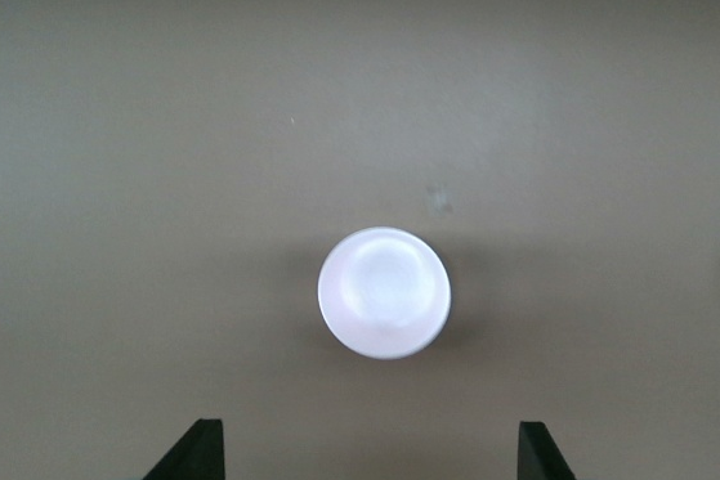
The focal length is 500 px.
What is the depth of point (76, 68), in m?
0.48
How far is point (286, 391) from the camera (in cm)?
51.4
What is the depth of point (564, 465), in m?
0.12
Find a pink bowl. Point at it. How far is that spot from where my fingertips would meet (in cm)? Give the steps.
Where the fingertips would meet: pixel (373, 431), depth: about 16.4 cm
Pink bowl: pixel (384, 291), depth: about 49.6 cm
Ahead = object depth - fingertip depth = 49.6 - 16.4 = 33.2 cm
Right of the fingertips: about -1.0 cm
Down from the fingertips: about -1.4 cm
Total distance = sqrt(ahead^2 + right^2 + down^2) = sqrt(33.2^2 + (-1.0)^2 + (-1.4)^2) = 33.2 cm
